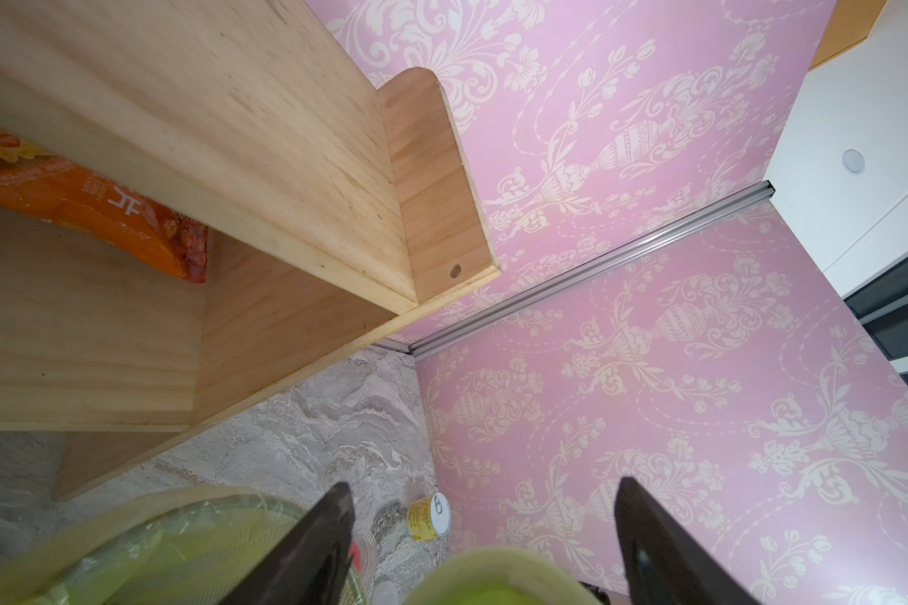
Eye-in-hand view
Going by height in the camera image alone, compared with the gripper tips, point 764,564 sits lower.
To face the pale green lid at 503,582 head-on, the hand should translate 0.005 m right and 0.022 m down.
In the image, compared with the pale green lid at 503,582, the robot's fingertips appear higher.
